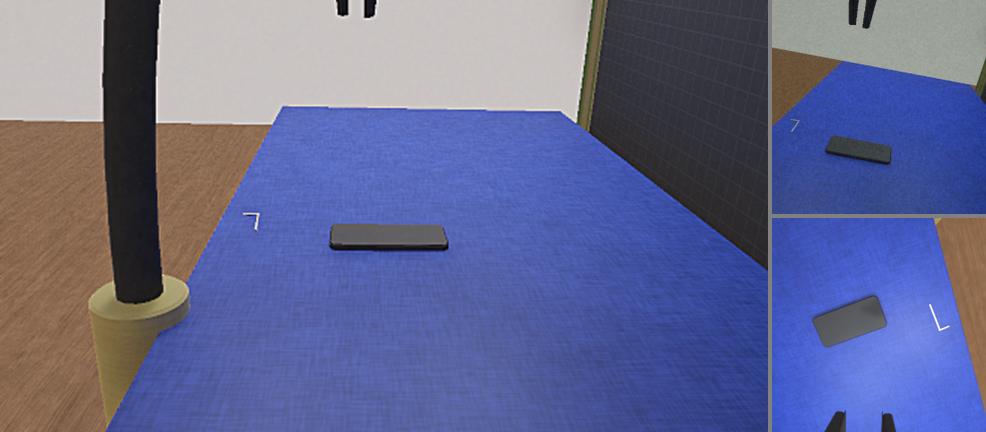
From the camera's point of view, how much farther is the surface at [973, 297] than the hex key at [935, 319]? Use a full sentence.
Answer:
The surface at [973, 297] is farther from the camera than the hex key at [935, 319] by 916 mm.
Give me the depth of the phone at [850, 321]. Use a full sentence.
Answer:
Relative to the camera, the phone at [850, 321] sits at a depth of 369 mm.
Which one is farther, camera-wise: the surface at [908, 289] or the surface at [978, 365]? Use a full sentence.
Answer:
As for the surface at [908, 289] and the surface at [978, 365], the farther away is the surface at [978, 365].
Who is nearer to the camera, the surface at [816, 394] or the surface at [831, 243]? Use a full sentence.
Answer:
Comparing the surface at [816, 394] with the surface at [831, 243], the nearer to the camera is the surface at [831, 243].
